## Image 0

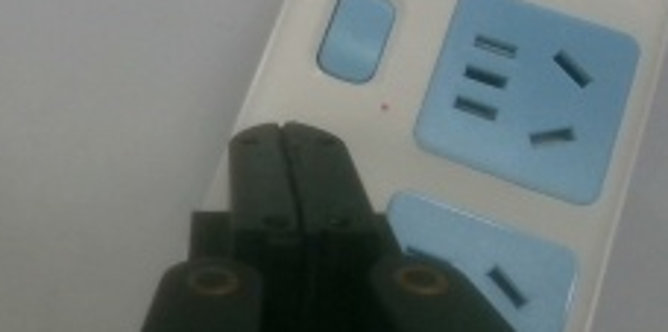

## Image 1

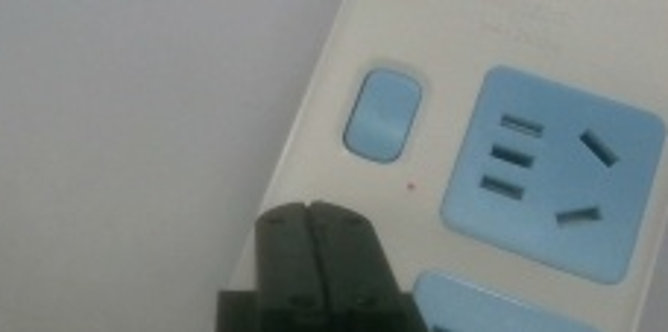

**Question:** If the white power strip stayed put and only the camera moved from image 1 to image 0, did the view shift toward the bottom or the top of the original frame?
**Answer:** the bottom

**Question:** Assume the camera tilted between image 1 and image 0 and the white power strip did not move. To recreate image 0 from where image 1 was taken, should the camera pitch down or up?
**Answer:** down

